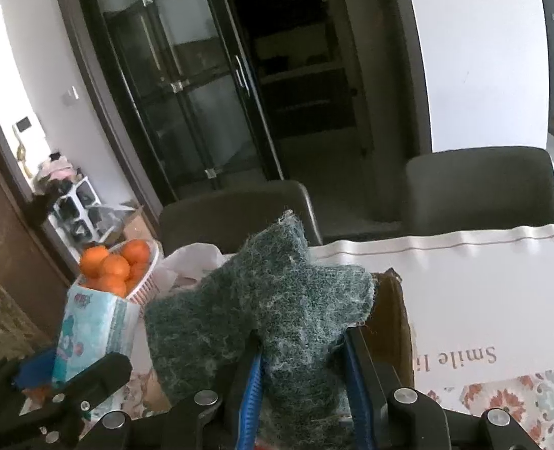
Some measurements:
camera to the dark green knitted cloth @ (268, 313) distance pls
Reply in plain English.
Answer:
The dark green knitted cloth @ (268, 313) sits 11 centimetres from the camera.
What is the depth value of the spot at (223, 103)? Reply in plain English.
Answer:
The camera is separated from the spot at (223, 103) by 142 centimetres.
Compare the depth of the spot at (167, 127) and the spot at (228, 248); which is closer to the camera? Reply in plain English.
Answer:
Of the spot at (167, 127) and the spot at (228, 248), the shallower in depth is the spot at (228, 248).
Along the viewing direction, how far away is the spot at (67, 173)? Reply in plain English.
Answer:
The spot at (67, 173) has a depth from the camera of 157 centimetres.
